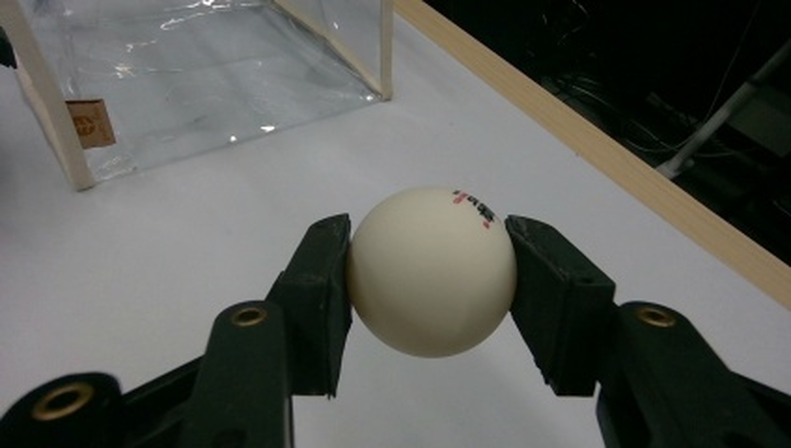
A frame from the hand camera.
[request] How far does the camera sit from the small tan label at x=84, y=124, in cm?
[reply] It's about 23.0 centimetres away.
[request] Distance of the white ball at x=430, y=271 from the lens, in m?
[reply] It's about 0.081 metres away.
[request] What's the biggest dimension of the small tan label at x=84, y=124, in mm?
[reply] Roughly 28 millimetres.
